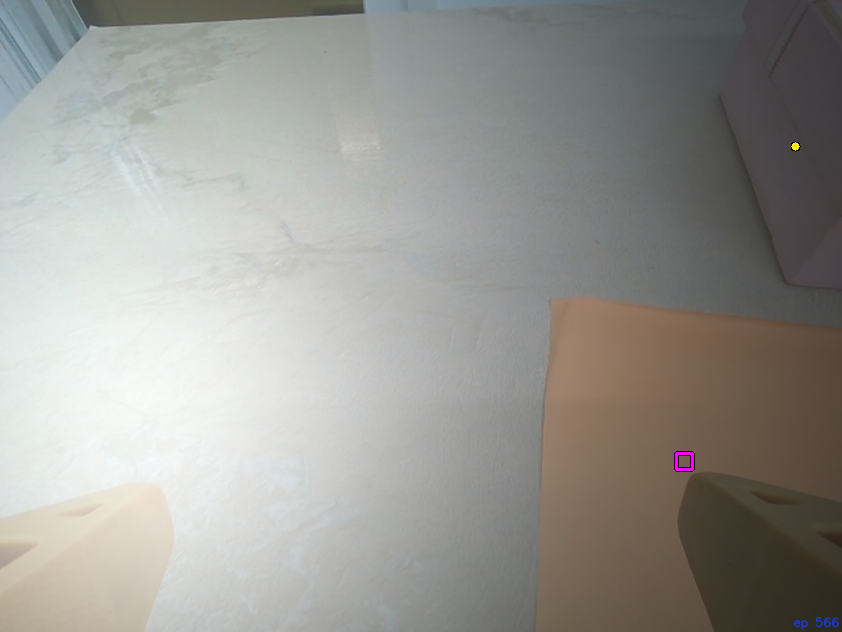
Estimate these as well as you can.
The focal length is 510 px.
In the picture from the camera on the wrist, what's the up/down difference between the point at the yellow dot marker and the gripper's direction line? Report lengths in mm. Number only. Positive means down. -43
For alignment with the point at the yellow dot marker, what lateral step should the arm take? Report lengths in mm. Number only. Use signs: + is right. 148
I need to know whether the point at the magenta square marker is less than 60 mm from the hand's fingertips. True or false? false
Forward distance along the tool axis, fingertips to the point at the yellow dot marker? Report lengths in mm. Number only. 140
